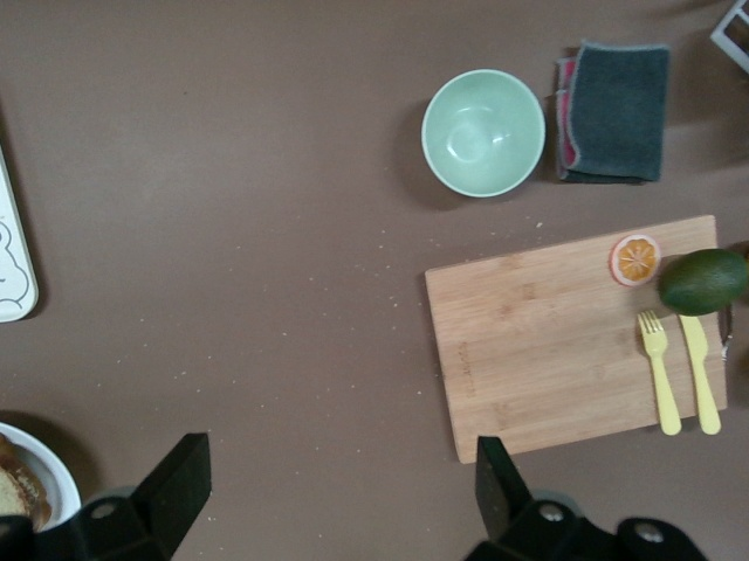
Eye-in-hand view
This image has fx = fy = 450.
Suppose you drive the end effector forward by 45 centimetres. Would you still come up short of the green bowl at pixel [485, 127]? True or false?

False.

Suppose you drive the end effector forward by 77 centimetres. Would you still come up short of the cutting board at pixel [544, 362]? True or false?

False.

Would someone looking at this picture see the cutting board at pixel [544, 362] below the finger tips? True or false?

False.

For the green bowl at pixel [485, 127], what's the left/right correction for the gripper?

5.0 inches to the right to line up with the green bowl at pixel [485, 127].

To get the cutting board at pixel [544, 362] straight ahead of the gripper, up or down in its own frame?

In gripper coordinates, pointing straight at the cutting board at pixel [544, 362] requires the gripper to move down.

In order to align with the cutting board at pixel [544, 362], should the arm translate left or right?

right

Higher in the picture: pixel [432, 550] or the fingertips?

In the picture, the fingertips appear higher than pixel [432, 550].

